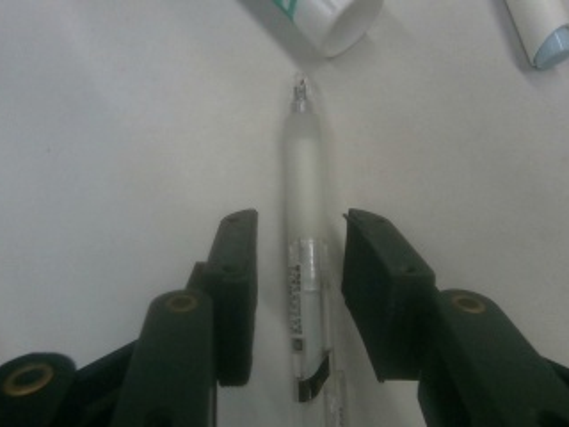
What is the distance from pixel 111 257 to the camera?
0.121 metres

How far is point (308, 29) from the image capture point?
0.394 ft

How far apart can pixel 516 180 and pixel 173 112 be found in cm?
11.3

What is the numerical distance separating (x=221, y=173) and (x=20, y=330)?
0.264ft

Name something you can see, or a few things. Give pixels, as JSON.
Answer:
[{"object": "clear pen", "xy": [303, 178]}]

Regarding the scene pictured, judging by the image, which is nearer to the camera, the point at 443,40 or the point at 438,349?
the point at 438,349

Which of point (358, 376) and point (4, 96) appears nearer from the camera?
point (358, 376)

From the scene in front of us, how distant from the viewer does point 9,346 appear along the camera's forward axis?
116 millimetres

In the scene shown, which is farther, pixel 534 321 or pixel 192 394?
pixel 534 321

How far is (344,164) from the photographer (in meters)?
0.125

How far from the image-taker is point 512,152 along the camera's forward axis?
4.92 inches

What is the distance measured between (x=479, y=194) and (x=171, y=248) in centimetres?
9.8

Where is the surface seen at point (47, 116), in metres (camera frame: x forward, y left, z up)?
(0.131, 0.083, 0.034)

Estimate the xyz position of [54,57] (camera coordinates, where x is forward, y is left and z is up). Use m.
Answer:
(0.136, 0.084, 0.057)

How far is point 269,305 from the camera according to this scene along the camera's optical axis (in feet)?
0.385

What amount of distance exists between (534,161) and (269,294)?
0.304 feet

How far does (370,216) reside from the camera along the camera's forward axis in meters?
0.092

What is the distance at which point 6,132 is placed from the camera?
130 millimetres
